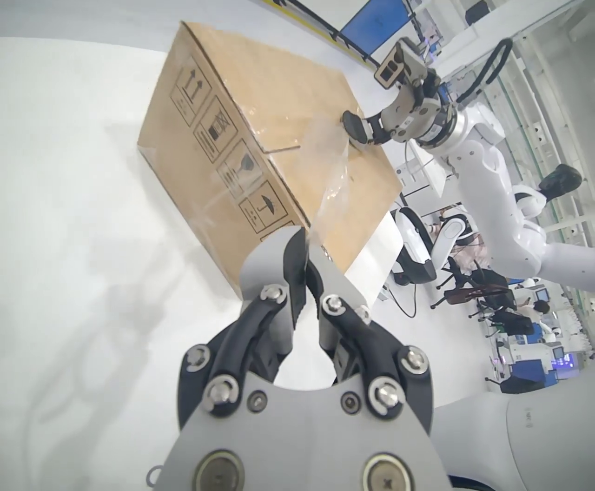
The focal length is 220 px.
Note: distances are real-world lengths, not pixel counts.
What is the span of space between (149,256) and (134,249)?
1.6 cm

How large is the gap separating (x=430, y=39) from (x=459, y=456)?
21.766ft

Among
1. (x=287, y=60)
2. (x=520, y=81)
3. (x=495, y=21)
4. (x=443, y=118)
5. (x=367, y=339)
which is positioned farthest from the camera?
(x=520, y=81)

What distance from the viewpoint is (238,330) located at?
0.251ft

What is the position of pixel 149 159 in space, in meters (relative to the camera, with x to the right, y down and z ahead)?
(-0.180, -0.100, 0.252)

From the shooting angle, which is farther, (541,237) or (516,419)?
(541,237)

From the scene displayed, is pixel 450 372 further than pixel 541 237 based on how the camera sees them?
Yes

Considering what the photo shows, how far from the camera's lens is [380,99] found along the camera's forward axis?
12.870 feet

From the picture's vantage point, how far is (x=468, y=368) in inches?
116.04

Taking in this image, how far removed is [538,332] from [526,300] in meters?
0.89

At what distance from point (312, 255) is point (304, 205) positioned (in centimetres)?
7.5

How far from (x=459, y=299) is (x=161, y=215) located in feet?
9.71

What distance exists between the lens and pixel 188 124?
0.19 m

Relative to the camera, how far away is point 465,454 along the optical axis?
14.68 inches

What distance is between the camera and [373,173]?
0.33m

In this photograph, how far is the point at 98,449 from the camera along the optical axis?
0.17 m

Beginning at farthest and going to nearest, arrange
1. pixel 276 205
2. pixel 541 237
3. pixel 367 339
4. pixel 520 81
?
pixel 520 81 → pixel 541 237 → pixel 276 205 → pixel 367 339

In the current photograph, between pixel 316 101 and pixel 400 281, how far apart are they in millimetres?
2083

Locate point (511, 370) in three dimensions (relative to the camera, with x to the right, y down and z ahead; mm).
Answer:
(3928, 2381, 3892)

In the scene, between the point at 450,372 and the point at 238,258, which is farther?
the point at 450,372

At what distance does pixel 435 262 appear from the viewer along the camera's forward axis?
194.1 cm

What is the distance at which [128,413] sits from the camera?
187 mm

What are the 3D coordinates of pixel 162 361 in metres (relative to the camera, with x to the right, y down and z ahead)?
(-0.143, 0.118, 0.218)
